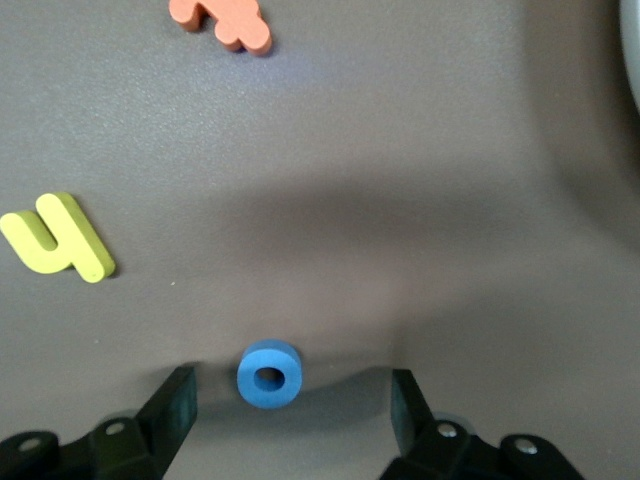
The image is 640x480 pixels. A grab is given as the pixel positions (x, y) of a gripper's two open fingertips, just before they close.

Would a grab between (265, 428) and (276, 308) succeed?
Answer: Yes

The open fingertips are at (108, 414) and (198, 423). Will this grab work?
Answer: No

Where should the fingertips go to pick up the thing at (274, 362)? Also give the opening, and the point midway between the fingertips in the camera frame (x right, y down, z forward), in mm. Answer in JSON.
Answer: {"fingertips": [[213, 369], [328, 370]], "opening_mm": 45, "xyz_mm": [-20, 50, 150]}

